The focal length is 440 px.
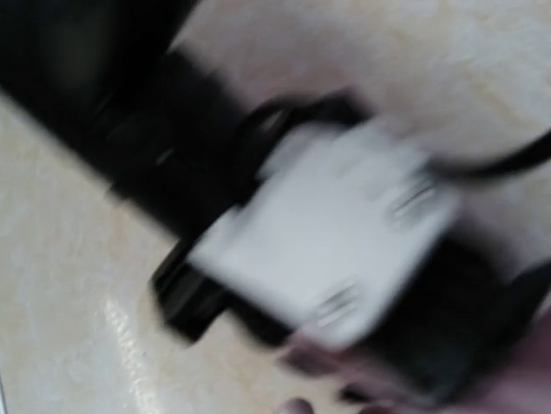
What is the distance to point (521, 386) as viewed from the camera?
0.088 meters

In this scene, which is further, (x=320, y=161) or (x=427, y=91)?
(x=427, y=91)

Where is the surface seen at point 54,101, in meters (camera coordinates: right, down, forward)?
(-0.070, -0.033, 0.129)

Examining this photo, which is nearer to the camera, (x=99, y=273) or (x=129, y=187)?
(x=129, y=187)

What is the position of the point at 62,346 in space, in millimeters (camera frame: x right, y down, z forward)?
(-131, 86, 249)

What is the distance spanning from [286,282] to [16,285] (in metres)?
0.248

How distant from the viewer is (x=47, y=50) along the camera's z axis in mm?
104

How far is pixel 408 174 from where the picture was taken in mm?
106

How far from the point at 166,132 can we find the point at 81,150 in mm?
31

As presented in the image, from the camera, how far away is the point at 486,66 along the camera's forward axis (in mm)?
300

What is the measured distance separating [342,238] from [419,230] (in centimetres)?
2.0

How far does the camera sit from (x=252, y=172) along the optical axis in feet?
0.491

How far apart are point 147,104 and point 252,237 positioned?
5.5cm

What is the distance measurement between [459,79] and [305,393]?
234 millimetres

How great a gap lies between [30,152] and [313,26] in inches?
10.04

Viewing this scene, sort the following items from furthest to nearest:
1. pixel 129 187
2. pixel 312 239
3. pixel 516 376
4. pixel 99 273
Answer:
pixel 99 273 → pixel 129 187 → pixel 312 239 → pixel 516 376

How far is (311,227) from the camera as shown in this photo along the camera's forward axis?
0.380ft

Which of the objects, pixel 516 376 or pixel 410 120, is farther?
pixel 410 120

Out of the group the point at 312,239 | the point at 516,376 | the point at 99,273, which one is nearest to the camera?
the point at 516,376

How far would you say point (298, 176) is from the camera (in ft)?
0.426

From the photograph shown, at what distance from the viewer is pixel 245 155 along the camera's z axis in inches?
5.89

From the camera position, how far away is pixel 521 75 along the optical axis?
291mm

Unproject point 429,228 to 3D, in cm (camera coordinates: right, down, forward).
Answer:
(3.4, 0.5, 9.5)
